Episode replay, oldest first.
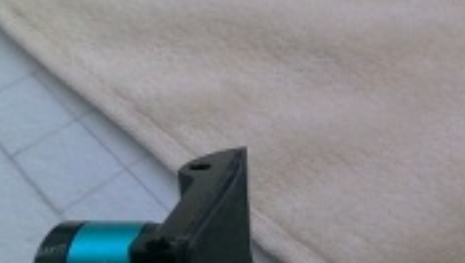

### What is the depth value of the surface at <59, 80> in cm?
around 18.2 centimetres

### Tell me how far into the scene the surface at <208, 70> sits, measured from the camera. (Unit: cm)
around 18.0 centimetres

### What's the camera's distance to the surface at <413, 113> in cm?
around 16.0 centimetres

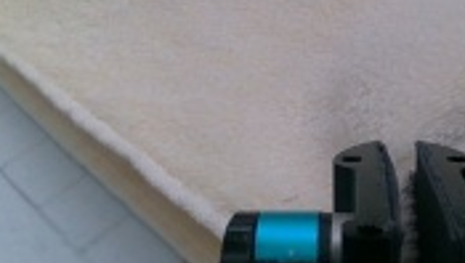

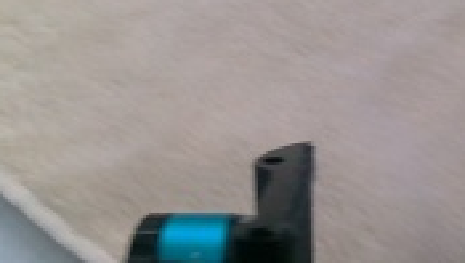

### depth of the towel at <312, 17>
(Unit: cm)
around 23.0 centimetres

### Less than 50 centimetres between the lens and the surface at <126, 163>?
yes

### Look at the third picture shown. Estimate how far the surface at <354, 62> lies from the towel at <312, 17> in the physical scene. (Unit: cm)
around 3.1 centimetres

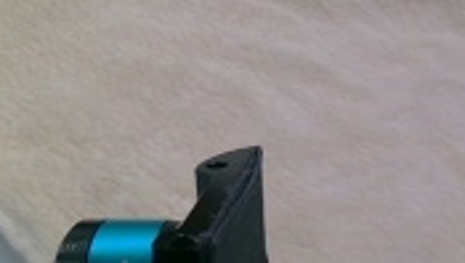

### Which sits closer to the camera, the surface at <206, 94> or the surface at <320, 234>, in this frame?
the surface at <320, 234>

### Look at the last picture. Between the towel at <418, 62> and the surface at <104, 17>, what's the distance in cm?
around 13.5 centimetres

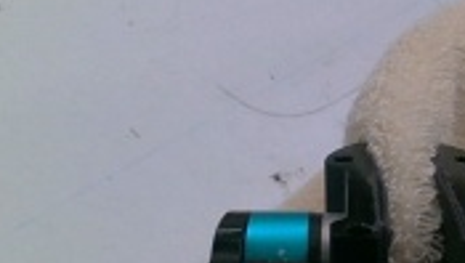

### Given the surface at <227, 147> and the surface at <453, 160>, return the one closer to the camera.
the surface at <453, 160>

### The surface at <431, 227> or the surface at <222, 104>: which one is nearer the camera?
the surface at <431, 227>

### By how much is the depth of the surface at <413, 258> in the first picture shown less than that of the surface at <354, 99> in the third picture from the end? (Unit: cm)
6.7 centimetres

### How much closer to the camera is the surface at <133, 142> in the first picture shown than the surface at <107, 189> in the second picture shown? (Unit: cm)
2.6 centimetres

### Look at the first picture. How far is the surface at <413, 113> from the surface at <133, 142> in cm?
around 7.8 centimetres

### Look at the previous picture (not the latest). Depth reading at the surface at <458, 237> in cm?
around 18.3 centimetres

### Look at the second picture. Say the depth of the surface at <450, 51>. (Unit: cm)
around 20.5 centimetres

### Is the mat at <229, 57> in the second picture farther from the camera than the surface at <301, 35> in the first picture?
yes

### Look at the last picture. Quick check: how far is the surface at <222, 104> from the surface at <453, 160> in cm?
around 14.7 centimetres

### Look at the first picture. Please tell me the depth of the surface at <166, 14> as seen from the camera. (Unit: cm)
around 19.9 centimetres

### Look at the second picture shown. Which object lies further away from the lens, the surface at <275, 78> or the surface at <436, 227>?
the surface at <275, 78>

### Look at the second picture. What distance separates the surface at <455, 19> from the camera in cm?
around 22.0 centimetres

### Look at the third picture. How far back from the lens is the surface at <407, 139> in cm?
around 18.4 centimetres

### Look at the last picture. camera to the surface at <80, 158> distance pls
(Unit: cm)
around 21.8 centimetres

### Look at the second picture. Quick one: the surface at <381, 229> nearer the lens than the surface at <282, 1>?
yes

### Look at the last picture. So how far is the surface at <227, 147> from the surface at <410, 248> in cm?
around 14.0 centimetres

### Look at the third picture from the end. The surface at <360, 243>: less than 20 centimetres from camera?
yes

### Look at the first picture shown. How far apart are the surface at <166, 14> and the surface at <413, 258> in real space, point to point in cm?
around 11.5 centimetres

